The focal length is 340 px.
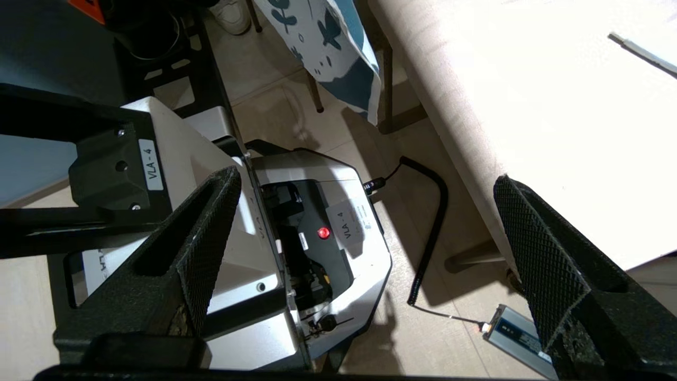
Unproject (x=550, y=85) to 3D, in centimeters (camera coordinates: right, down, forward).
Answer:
(17.2, -8.3, 27.4)

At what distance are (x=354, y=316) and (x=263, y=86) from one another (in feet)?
2.772

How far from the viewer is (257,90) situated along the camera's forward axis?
1.202m

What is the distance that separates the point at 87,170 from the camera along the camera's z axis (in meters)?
0.237

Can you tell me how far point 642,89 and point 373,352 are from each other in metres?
0.813

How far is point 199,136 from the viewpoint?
353mm

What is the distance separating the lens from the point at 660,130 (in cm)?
25.1

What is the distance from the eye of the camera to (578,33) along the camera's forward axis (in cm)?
28.1

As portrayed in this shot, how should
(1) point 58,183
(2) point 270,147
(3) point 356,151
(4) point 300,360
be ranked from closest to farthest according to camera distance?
1. (4) point 300,360
2. (2) point 270,147
3. (3) point 356,151
4. (1) point 58,183

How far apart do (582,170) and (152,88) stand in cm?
59.0

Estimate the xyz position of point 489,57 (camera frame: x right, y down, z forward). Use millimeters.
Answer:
(128, -112, 289)

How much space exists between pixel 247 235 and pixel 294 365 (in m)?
0.170

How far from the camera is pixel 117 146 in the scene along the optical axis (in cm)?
24.1

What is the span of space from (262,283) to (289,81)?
2.914 ft

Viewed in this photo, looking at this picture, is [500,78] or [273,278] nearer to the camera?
[500,78]

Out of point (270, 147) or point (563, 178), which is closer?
point (563, 178)

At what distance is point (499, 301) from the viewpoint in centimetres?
85.0

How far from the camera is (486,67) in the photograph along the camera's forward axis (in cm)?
28.7

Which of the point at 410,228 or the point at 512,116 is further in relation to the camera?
the point at 410,228

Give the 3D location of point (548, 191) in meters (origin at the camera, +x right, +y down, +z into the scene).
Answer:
(0.158, 0.002, 0.255)

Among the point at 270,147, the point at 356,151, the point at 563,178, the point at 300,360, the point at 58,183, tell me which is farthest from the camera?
the point at 58,183

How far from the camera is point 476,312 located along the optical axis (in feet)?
2.800

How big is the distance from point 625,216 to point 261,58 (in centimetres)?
121.7
